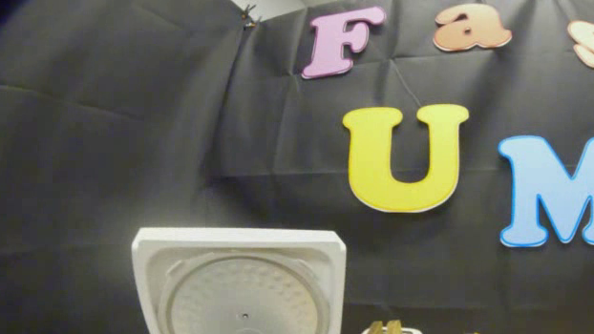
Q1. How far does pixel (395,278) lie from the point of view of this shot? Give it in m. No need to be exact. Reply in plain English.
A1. Along the camera's viewing axis, pixel (395,278) is 0.70 m out.

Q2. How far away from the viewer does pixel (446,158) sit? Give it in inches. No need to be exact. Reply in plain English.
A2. From the viewpoint of this photo, pixel (446,158) is 28 in away.

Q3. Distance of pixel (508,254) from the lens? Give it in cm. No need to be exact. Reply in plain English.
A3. Along the camera's viewing axis, pixel (508,254) is 57 cm out.

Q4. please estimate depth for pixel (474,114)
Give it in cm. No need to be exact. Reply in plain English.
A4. The camera is separated from pixel (474,114) by 71 cm.

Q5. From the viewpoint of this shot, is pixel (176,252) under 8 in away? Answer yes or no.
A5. No.

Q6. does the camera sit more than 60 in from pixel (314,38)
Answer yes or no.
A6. No.

